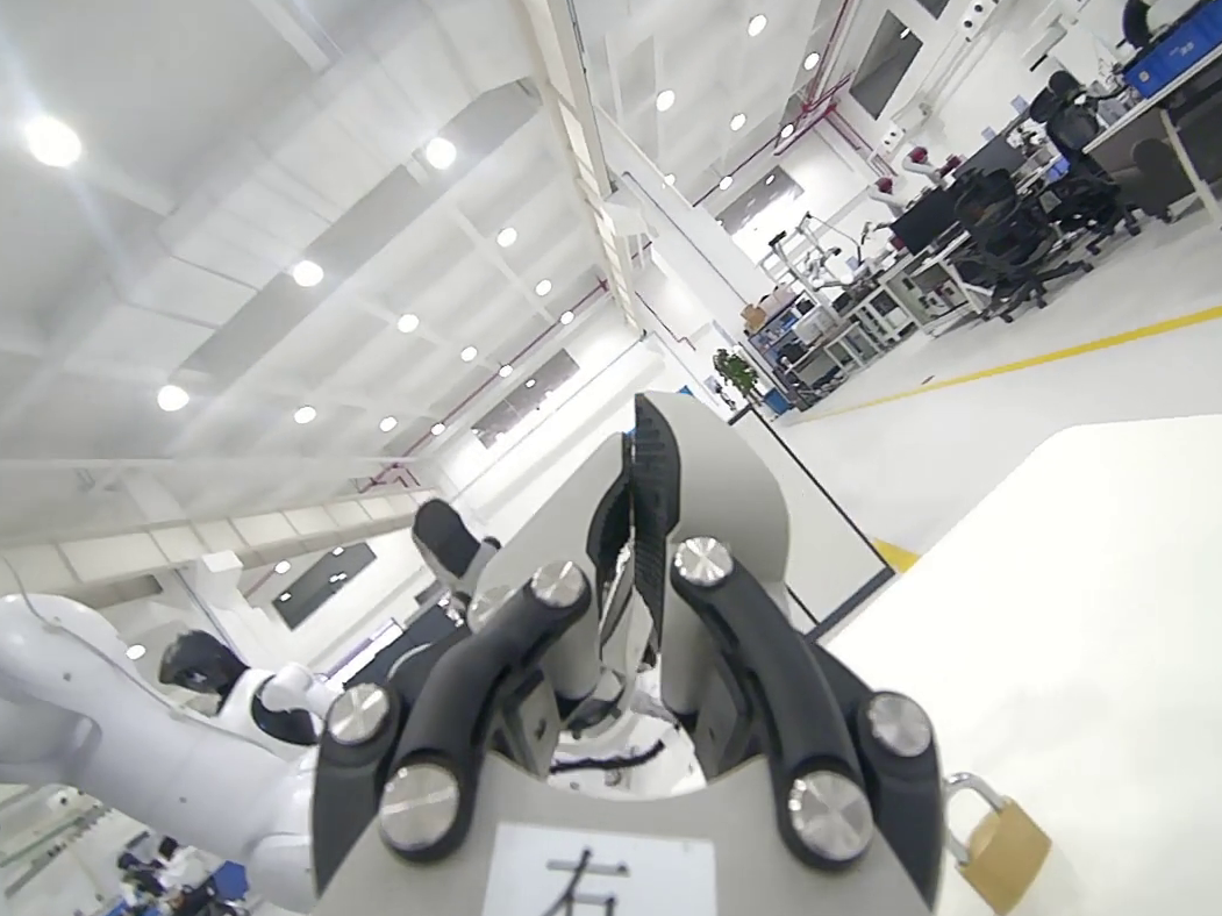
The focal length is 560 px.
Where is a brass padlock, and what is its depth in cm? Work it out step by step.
Position in the image: (1000, 849)
Edge pixels: (956, 866), (1018, 805)
Size in pixels = √((1018 − 956)² + (866 − 805)²) = 87 px
Real size ≈ 4.3 cm
Depth = focal length × real size / size in pixels = 560 × 4.3 / 87 = 27.7 cm
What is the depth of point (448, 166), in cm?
477.3
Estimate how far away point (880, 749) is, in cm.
7.1
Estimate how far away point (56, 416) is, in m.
4.026
